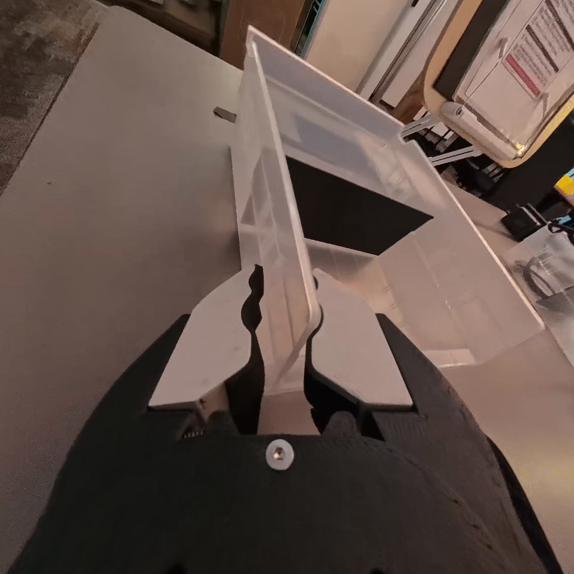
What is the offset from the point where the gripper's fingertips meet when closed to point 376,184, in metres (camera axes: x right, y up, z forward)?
(0.122, 0.131, 0.183)

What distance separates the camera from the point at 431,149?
225.7 cm

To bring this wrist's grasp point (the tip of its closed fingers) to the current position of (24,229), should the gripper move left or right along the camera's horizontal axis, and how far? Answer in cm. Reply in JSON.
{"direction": "left", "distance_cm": 15.8}

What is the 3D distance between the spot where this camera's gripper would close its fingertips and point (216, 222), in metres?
0.11

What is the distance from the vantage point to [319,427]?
0.549 feet

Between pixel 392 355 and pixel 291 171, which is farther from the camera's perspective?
pixel 291 171

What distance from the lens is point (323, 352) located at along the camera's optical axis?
0.08 metres

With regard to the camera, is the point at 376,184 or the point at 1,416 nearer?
the point at 1,416

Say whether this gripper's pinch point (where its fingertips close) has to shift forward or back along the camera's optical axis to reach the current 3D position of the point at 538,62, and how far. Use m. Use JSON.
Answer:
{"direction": "forward", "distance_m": 0.216}

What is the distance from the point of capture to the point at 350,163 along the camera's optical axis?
1.093 ft

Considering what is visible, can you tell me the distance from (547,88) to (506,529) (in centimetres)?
63.6

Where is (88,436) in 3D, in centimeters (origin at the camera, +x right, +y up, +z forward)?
(-4.7, -3.5, 5.7)

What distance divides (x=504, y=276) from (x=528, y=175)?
1188 mm

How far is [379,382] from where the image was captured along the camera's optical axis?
0.07 meters

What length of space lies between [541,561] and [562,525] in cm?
9.7

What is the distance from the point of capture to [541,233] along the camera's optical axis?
521 mm

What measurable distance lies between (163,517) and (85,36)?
241.6 cm

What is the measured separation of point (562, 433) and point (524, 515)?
8.04 inches

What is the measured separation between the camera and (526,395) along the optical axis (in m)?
0.32

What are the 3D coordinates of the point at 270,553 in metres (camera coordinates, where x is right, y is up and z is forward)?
(-0.003, -0.042, 0.038)

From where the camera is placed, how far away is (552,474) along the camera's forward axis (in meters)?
0.26

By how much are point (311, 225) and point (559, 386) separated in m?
0.47

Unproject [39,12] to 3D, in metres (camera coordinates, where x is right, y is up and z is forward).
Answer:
(-1.413, 1.565, 1.372)

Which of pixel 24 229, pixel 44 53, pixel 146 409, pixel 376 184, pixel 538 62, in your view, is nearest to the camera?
pixel 146 409

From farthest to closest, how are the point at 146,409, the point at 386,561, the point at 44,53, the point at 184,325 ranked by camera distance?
1. the point at 44,53
2. the point at 184,325
3. the point at 146,409
4. the point at 386,561

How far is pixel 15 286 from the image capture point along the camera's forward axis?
0.13 meters

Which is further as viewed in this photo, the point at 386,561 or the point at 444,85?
the point at 444,85
